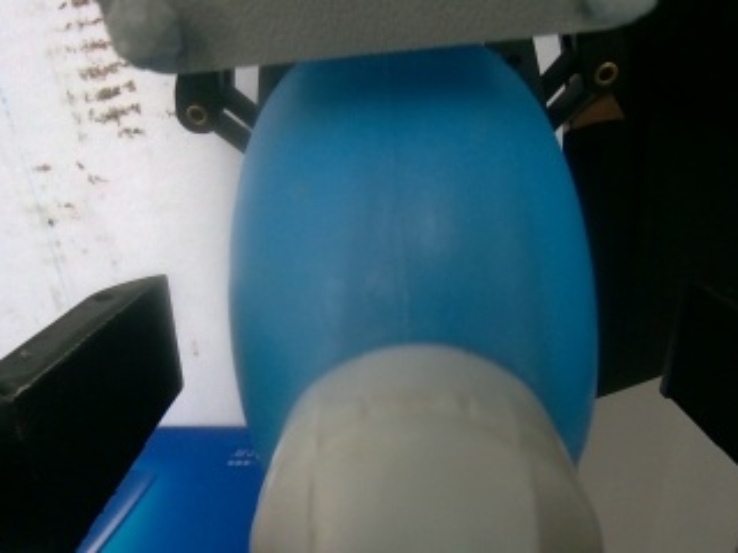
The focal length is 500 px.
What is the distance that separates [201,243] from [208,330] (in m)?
0.06

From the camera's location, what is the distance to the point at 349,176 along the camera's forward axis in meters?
0.06

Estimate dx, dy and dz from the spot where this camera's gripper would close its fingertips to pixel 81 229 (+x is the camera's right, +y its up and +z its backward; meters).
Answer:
(-0.180, 0.036, -0.182)

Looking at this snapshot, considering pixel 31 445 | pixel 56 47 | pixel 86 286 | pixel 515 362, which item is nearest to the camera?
pixel 515 362

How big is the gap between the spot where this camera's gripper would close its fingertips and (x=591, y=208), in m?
0.32

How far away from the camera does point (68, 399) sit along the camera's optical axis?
8.3 cm

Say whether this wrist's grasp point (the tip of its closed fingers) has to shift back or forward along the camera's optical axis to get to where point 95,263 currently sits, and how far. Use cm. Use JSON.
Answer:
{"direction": "forward", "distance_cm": 18.9}

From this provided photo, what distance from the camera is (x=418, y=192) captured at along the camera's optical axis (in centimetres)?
6.1

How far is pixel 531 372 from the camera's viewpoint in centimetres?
5.1

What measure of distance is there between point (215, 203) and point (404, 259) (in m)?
0.25

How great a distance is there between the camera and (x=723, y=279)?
36.4cm

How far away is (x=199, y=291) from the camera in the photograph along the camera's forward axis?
304 mm

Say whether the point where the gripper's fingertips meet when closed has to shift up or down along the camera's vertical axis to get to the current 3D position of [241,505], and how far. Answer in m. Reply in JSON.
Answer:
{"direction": "down", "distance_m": 0.116}

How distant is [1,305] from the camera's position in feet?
1.04

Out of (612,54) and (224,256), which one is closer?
(612,54)

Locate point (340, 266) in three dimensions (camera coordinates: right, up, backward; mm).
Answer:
(-3, 1, -59)

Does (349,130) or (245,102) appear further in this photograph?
(245,102)

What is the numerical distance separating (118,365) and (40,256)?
0.26 metres

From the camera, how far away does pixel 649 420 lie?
40.63 inches

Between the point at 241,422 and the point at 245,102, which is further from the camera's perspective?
the point at 241,422

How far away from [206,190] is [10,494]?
22.6 centimetres

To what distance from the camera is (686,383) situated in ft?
0.35

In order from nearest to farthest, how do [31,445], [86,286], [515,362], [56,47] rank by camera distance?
[515,362] < [31,445] < [56,47] < [86,286]

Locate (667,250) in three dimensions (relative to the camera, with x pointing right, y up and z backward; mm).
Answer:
(220, 20, -366)

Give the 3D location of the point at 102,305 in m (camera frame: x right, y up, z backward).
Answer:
(-0.054, -0.006, -0.101)

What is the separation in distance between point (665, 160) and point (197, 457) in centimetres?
38.3

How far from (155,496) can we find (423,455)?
292 mm
